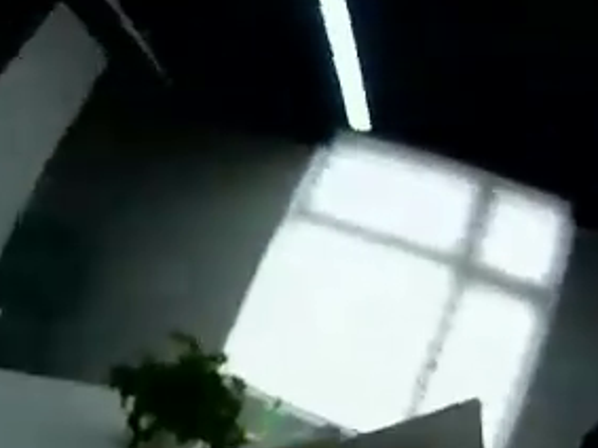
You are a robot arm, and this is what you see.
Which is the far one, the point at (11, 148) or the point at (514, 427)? Of the point at (11, 148) and the point at (514, 427), the more distant from the viewpoint is the point at (11, 148).
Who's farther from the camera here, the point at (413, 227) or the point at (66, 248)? Of the point at (413, 227) and the point at (66, 248), the one sitting further away is the point at (66, 248).
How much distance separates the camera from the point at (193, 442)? The camera is separated from the point at (193, 442) by 3.4 feet.
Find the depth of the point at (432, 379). The camera sees the point at (432, 379) at a depth of 7.7 feet.
